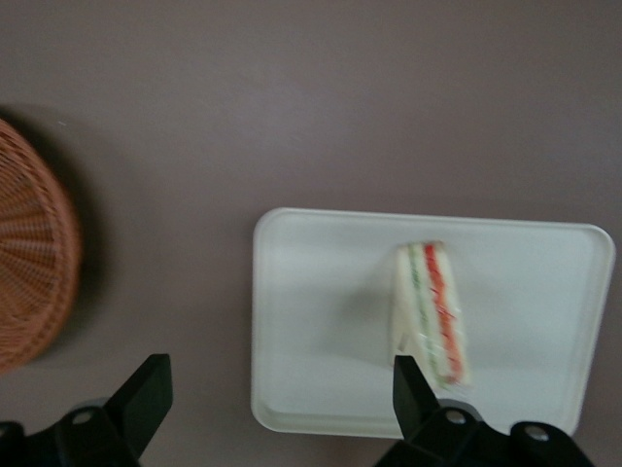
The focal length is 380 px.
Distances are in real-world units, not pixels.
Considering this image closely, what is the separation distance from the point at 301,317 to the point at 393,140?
0.21m

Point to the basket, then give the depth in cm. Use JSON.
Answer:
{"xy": [30, 263], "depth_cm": 40.2}

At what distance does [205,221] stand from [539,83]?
36.4cm

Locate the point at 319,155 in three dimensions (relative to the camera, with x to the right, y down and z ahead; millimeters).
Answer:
(6, -85, 386)

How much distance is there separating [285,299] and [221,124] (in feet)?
0.65

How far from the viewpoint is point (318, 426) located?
0.45 metres

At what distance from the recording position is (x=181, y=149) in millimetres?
388

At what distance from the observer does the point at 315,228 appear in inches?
15.79

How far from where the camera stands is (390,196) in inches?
15.46

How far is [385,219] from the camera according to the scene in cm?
39.7

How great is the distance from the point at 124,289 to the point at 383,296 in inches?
11.35

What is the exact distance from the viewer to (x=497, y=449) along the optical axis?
0.10m

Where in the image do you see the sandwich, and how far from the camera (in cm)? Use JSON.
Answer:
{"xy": [432, 311], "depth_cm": 35.4}

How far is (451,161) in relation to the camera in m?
0.38

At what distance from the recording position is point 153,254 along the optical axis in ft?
1.35

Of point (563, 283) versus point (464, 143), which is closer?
point (464, 143)

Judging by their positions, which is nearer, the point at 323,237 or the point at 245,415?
the point at 323,237

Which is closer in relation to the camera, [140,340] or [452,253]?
[452,253]

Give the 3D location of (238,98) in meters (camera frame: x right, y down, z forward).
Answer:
(-0.075, -0.140, 0.377)
